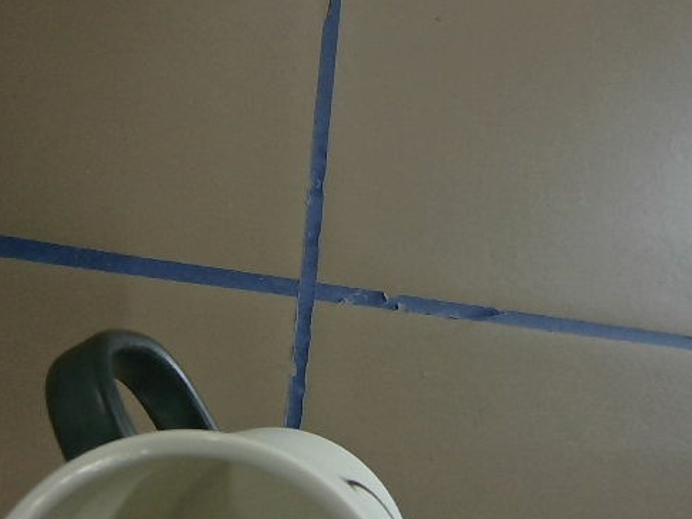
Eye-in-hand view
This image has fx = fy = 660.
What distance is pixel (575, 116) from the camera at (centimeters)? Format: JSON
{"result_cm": 42.9}
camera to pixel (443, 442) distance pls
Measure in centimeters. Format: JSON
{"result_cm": 37.4}
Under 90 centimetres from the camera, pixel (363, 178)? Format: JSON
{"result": true}
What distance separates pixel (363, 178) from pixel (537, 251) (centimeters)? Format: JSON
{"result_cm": 12.1}
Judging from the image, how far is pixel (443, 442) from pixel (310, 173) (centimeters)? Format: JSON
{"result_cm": 16.8}
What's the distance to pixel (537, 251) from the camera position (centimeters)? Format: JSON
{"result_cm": 40.8}
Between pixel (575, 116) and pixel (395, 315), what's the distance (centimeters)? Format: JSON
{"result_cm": 18.4}
